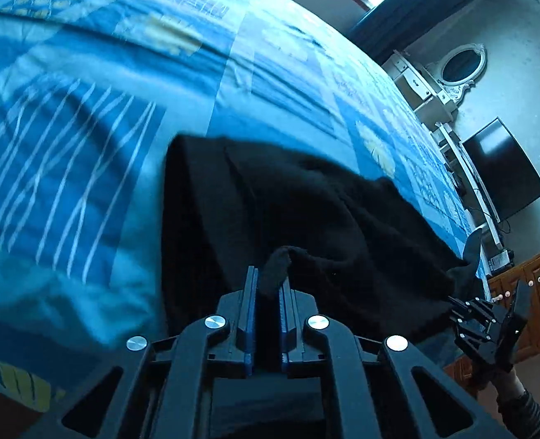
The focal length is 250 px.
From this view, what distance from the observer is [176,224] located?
0.14 metres

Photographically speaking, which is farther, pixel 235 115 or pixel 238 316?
pixel 235 115

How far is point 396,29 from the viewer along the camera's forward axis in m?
2.20

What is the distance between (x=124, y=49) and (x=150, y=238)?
220 millimetres

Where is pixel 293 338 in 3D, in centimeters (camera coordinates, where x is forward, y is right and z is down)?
(7.2, 0.7, 3.7)

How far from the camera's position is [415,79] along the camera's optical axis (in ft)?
6.85

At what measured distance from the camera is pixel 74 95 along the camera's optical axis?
0.14 meters

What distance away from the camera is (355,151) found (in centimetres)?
37.3

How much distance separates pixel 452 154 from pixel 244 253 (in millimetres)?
2457

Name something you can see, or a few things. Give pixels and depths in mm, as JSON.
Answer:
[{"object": "black pants", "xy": [308, 224], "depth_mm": 173}, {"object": "bed", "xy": [62, 150], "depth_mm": 124}]

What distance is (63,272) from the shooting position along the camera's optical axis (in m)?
0.10

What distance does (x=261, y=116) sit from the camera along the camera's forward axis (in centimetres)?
26.9

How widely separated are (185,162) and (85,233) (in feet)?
0.25

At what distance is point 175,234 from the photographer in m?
0.14

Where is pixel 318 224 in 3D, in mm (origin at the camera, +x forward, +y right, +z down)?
(178, 35, 4)

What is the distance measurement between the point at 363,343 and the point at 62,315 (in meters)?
0.14

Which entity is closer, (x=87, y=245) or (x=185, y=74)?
(x=87, y=245)

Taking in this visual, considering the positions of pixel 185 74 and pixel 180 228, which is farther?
pixel 185 74
